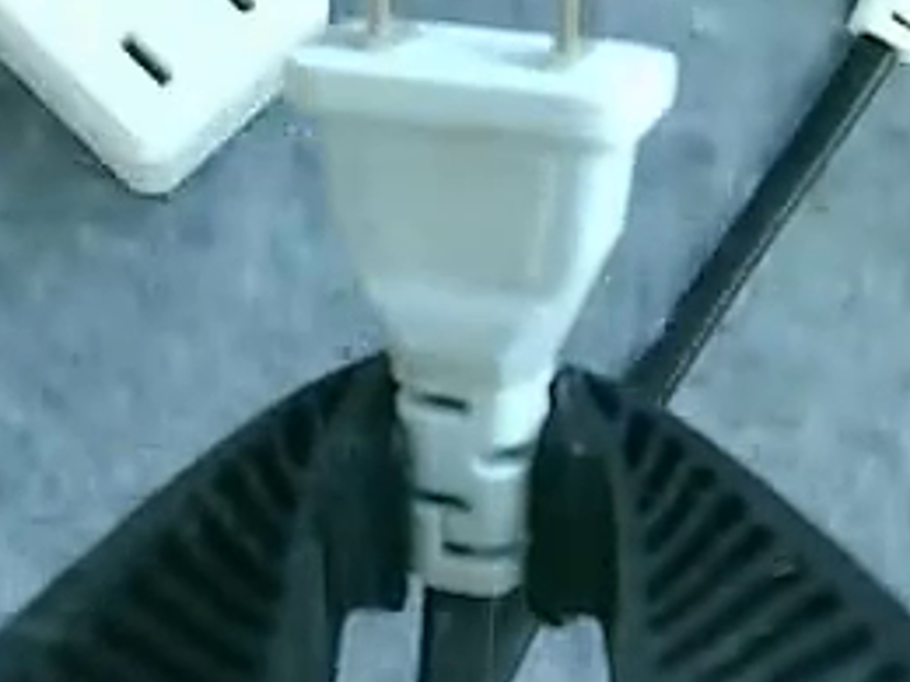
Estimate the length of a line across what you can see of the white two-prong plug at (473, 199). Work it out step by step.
Actual size ≈ 2.1 cm
Opposite edges: (323, 152), (613, 244)
Size in pixels = √((613 − 323)² + (244 − 152)²) = 304 px
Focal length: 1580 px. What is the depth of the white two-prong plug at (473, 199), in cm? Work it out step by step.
Depth = focal length × actual size ÷ size in pixels = 1580 × 2.1 ÷ 304 = 10.9 cm
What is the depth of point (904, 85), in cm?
20.2
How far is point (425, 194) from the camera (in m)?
0.109
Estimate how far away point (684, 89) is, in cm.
19.7
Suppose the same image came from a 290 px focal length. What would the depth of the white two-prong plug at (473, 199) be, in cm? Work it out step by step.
Depth = focal length × actual size ÷ size in pixels = 290 × 2.1 ÷ 304 = 2.0 cm
